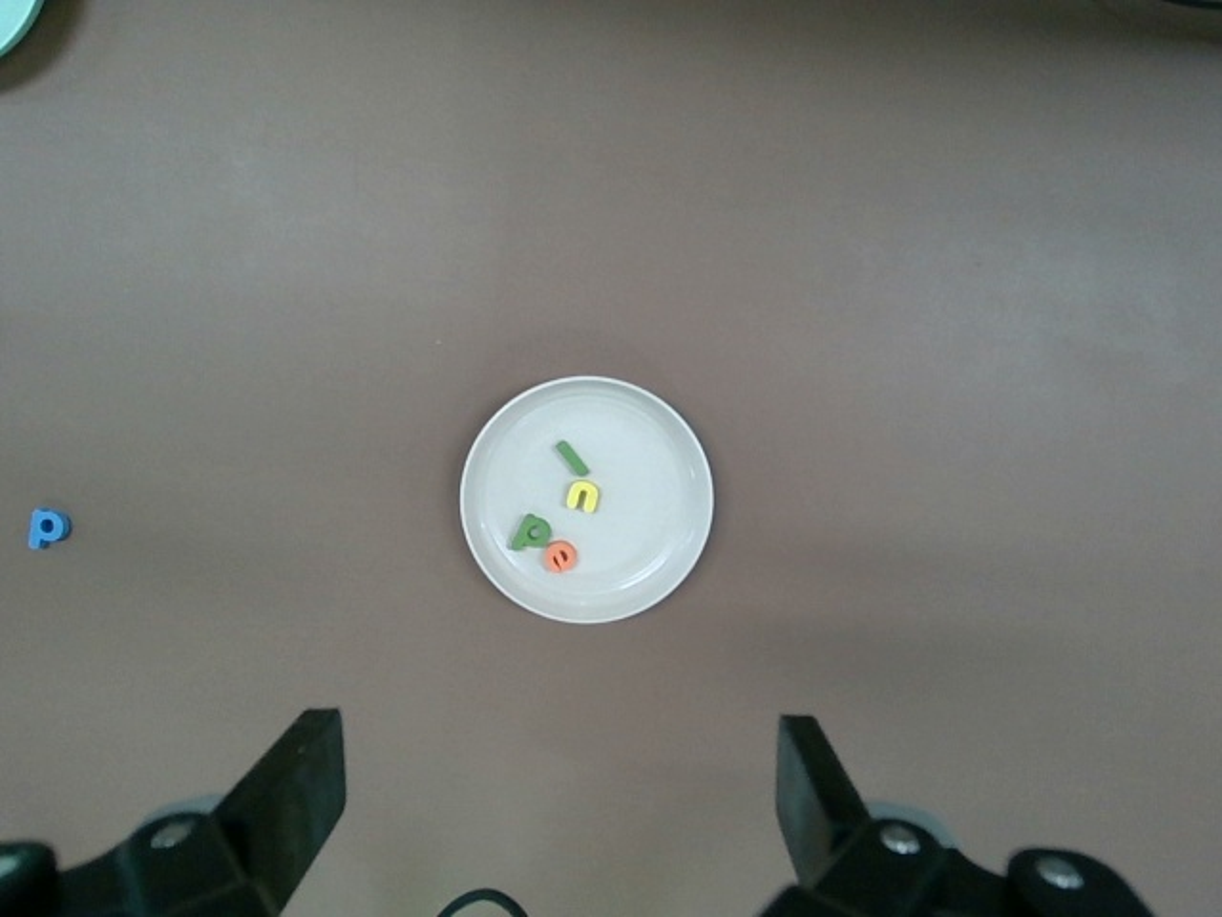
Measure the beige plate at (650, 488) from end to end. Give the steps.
Actual size ≈ 20.2 cm
Edge pixels: (459, 500), (715, 500)
Apparent size = 715 - 459 = 256 px
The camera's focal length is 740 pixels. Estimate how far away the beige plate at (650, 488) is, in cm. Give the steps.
Depth = focal length * actual size / apparent size = 740 * 20.2 / 256 = 58.4 cm
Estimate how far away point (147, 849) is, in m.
0.102
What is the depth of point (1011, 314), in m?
0.591
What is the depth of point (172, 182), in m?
0.560
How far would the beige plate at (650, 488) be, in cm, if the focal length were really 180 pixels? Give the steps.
Depth = focal length * actual size / apparent size = 180 * 20.2 / 256 = 14.2 cm
